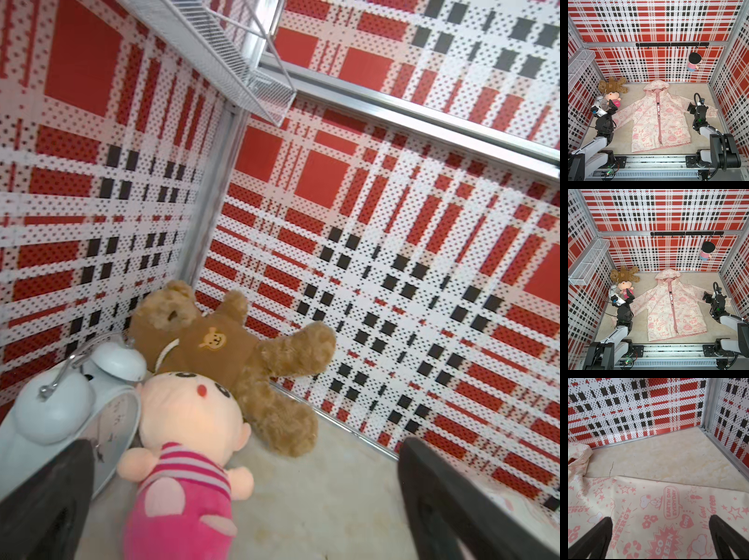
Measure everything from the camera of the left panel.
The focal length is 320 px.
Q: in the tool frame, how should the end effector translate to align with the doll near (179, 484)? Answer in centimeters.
left 5.2 centimetres / down 16.6 centimetres
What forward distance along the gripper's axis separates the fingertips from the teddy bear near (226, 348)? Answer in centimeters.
about 29.2 centimetres
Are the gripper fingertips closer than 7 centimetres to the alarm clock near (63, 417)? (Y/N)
N
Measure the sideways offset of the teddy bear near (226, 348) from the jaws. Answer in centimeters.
left 2.4 centimetres
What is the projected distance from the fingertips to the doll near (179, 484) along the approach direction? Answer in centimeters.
about 9.3 centimetres
